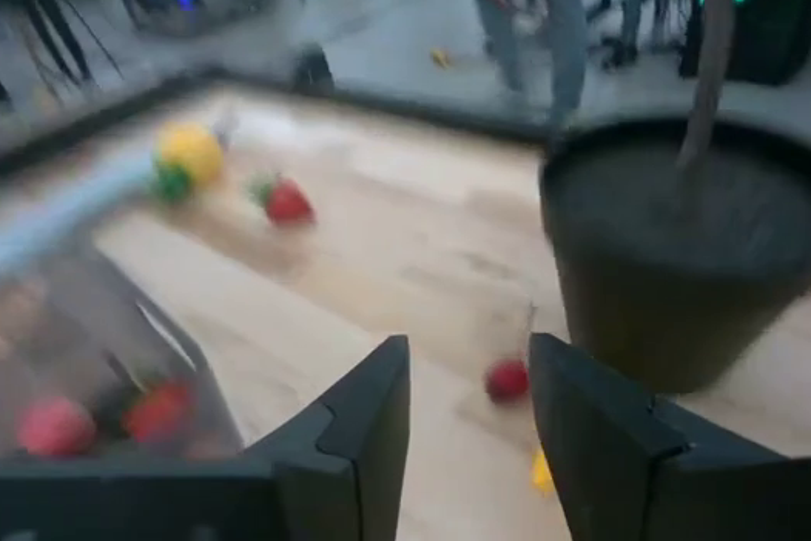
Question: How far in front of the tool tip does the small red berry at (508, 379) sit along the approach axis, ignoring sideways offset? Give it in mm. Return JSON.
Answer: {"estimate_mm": 114}

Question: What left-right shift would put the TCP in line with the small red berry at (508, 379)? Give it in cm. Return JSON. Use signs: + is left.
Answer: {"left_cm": -3.1}

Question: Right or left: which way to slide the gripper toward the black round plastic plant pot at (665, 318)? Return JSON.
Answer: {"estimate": "right"}

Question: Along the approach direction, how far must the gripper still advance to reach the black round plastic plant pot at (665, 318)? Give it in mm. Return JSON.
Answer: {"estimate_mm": 80}

